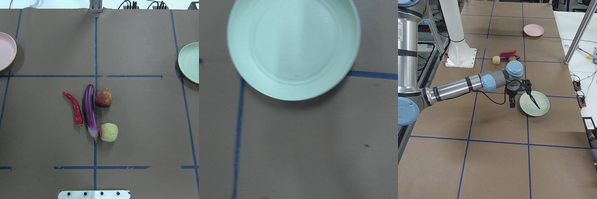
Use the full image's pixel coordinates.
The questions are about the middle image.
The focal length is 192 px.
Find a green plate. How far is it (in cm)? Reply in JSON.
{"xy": [293, 45], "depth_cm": 34.9}
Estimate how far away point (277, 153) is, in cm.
35.9
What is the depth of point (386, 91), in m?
0.337
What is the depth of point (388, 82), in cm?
33.7
